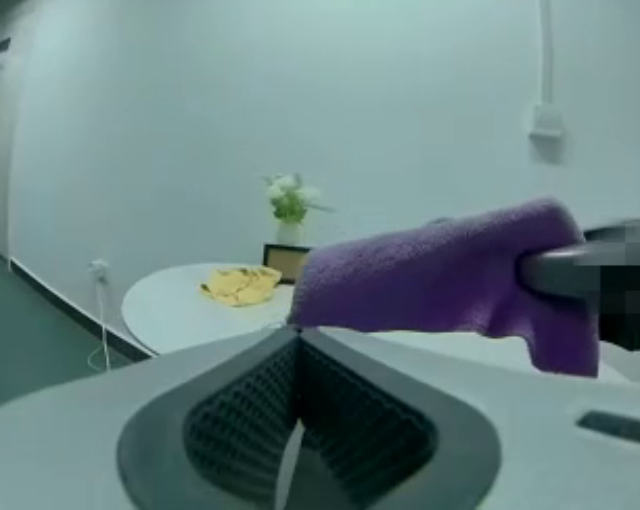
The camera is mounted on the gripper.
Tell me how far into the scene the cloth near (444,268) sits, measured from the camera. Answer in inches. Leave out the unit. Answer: 7.1
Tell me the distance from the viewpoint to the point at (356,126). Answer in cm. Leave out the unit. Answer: 96.1
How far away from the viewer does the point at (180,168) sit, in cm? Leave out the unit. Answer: 118.5
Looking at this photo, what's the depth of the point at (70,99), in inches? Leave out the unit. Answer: 52.4
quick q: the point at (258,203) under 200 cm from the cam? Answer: Yep
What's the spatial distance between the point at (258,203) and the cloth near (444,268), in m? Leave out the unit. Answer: 1.003
